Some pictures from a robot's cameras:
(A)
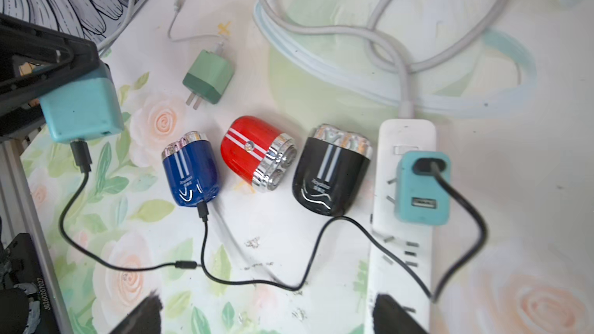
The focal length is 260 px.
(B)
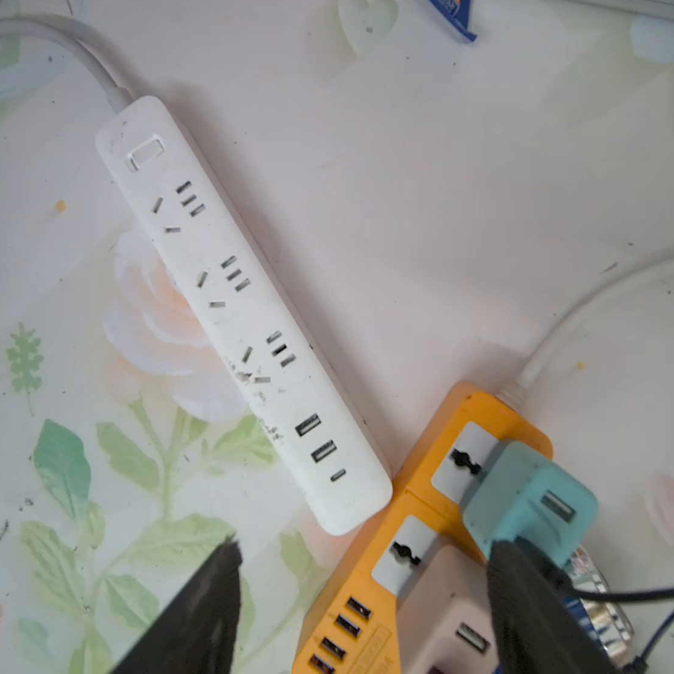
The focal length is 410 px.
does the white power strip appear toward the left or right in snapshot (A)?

right

